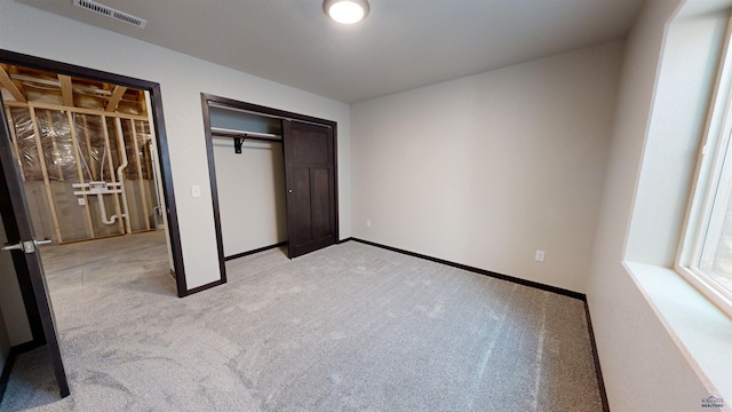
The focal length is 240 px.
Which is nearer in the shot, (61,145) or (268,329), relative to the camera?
(268,329)

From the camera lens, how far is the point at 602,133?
82.3 inches

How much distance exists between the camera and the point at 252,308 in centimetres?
223

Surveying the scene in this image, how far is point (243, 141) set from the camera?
339 centimetres

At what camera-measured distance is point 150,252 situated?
3.77 metres

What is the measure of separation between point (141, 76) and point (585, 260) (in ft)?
14.1

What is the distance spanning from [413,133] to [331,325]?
2.53 metres

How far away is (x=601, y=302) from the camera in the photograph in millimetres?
1706

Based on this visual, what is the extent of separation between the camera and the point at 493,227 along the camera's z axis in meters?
2.78

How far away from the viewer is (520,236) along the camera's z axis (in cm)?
261

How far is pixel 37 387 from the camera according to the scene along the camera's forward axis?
1.44m

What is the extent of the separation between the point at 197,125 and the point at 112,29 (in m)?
0.82

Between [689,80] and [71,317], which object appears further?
[71,317]

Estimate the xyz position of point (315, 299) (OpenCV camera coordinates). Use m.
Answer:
(-0.50, 0.92, 2.38)

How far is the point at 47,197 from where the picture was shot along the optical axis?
3992 millimetres

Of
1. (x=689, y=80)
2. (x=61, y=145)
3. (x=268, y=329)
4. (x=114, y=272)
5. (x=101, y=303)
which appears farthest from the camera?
(x=61, y=145)

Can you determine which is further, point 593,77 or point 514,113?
point 514,113

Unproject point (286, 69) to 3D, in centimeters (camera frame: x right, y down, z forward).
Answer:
(-85, -146, 257)

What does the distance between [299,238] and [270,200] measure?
847 mm

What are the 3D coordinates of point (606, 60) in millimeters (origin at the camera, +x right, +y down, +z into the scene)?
(2005, -1215, 2012)

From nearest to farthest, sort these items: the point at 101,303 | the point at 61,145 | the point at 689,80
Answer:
1. the point at 689,80
2. the point at 101,303
3. the point at 61,145

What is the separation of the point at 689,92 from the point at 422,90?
2.35 m

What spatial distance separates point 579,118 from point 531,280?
1660mm
